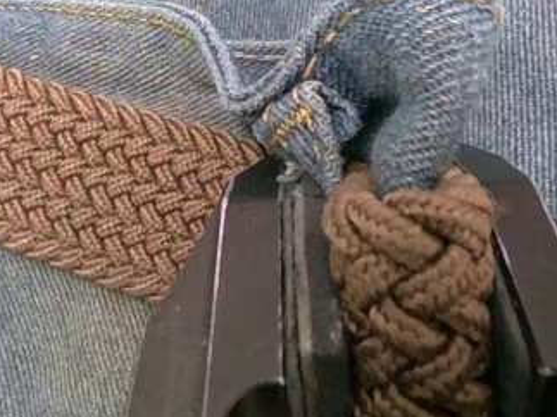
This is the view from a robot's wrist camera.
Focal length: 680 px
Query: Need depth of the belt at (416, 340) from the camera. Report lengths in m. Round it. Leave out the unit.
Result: 0.06
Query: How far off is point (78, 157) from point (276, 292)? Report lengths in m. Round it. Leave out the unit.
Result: 0.05
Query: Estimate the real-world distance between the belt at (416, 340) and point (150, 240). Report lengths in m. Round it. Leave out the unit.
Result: 0.05
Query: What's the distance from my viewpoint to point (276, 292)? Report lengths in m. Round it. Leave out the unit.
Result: 0.06
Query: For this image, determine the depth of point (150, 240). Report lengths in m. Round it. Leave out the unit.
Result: 0.10
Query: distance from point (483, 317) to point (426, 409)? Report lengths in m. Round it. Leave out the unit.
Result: 0.01
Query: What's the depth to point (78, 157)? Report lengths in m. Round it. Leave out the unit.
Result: 0.10
